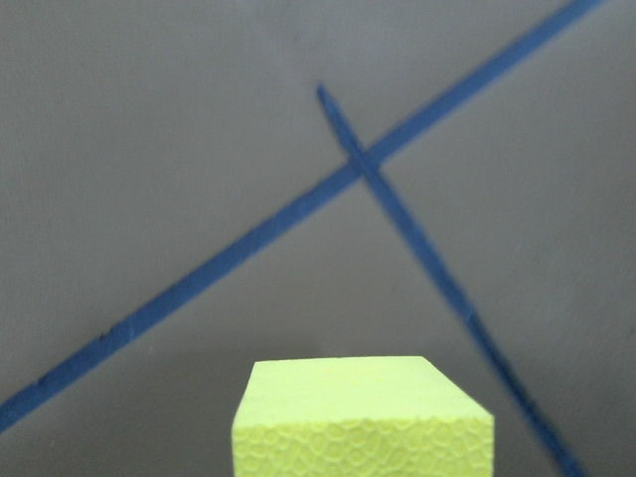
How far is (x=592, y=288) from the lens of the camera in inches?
8.55

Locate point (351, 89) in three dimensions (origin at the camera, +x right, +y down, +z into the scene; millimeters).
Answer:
(15, -70, 214)

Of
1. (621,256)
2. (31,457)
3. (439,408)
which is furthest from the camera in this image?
(621,256)

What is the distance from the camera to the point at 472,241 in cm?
21.4

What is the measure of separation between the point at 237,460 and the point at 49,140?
0.530ft

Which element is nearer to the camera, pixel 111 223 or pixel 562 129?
pixel 111 223

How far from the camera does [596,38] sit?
0.23 meters

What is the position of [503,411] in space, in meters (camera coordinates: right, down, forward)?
(0.083, 0.077, 0.208)

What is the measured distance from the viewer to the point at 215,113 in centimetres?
20.7

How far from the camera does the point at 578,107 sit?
22.4 cm

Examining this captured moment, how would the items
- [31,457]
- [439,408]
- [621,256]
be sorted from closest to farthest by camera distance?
[439,408] < [31,457] < [621,256]

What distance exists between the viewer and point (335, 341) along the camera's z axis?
0.669 feet

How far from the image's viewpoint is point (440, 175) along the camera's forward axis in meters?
0.21

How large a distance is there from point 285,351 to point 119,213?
9.4 cm

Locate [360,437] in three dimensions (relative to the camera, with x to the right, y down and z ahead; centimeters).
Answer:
(1.1, 5.0, 11.7)

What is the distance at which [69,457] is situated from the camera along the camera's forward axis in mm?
191

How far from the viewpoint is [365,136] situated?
0.697 ft

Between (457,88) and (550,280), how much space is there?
100mm

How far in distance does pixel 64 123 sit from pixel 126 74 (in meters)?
0.04

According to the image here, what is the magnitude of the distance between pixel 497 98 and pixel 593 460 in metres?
0.17

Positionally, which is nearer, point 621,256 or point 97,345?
point 97,345

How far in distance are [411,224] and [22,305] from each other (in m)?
0.17

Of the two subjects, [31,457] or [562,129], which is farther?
[562,129]
